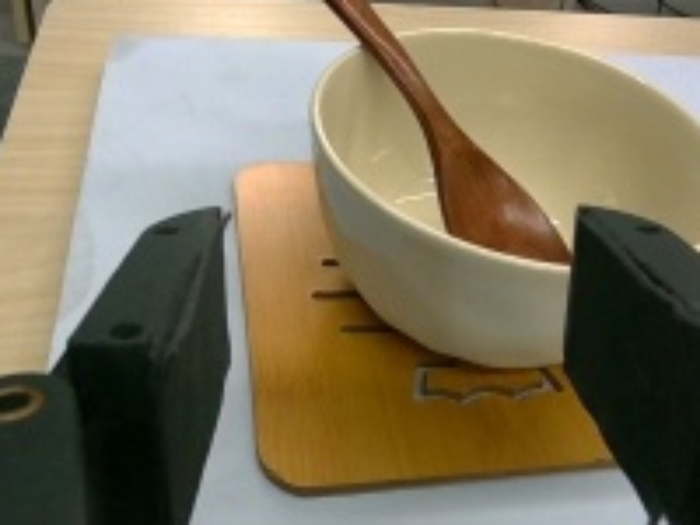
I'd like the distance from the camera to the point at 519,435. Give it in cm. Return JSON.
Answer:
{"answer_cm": 22.0}
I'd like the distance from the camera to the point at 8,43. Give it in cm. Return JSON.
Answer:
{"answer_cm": 161.7}
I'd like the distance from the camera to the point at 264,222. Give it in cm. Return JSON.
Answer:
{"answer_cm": 27.3}
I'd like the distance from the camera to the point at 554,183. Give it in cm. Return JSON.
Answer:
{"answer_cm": 27.2}
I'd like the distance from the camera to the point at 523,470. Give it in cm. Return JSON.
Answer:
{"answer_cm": 21.3}
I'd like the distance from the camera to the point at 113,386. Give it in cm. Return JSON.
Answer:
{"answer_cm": 7.3}
